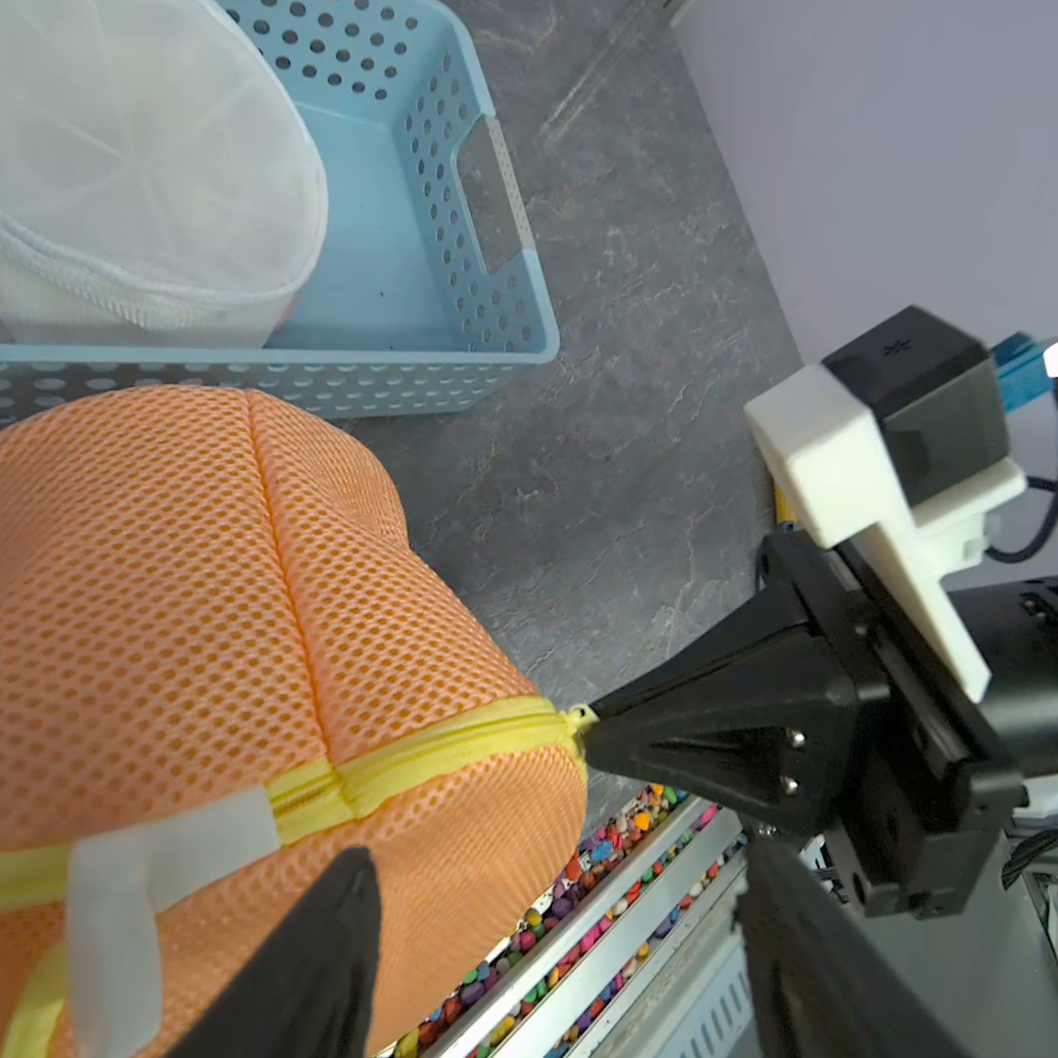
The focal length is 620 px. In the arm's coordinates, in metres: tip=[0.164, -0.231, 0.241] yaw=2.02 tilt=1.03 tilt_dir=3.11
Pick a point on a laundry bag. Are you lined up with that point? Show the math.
Laundry bag: at (144, 651)
Spot straight below the gripper: (405, 857)
Error right in the picture ≈ -0.056 m
Error up in the picture ≈ 0.037 m
Picture right, in the arm's axes = (cos(yaw), sin(yaw)) = (cos(2.02), sin(2.02)) = (-0.434, 0.901)
Picture up, in the arm's axes = (-sin(yaw), cos(yaw)) = (-0.901, -0.434)
Move = error right × picture right + error up × picture up = -0.056 × (-0.434, 0.901) + 0.037 × (-0.901, -0.434) = (-0.009, -0.067) m
Goal = tip + move = (0.164, -0.231) + (-0.009, -0.067) = (0.155, -0.298) m
Distance to move = √((-0.009)² + (-0.067)²) = 0.068 m
Lined up (within 0.02 m)? 0.068 ≥ 0.02, so no
